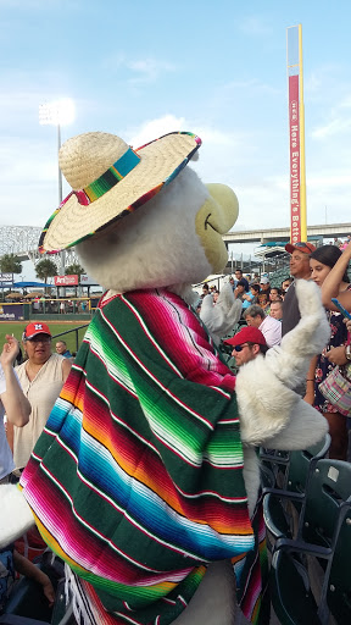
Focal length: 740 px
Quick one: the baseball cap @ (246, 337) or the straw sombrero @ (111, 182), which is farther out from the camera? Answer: the baseball cap
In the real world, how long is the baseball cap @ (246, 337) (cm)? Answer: 23.8 cm
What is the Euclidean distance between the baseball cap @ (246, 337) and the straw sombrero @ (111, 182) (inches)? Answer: 87.8 in
